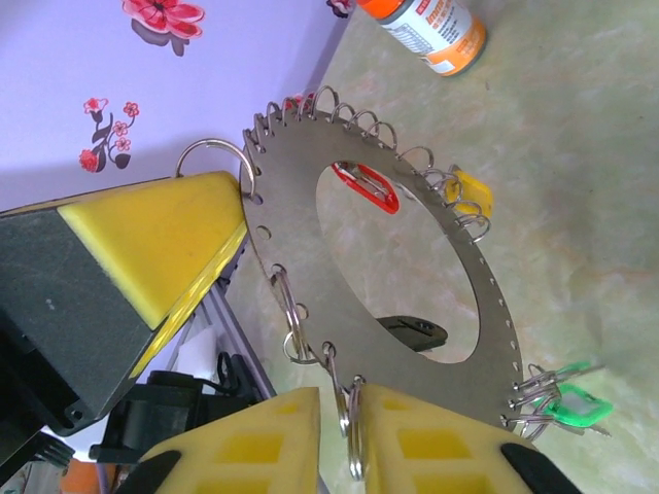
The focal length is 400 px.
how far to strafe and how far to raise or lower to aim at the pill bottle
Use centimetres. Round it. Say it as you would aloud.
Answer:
right eight centimetres; up ten centimetres
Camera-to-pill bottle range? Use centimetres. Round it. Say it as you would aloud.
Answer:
thirty-two centimetres
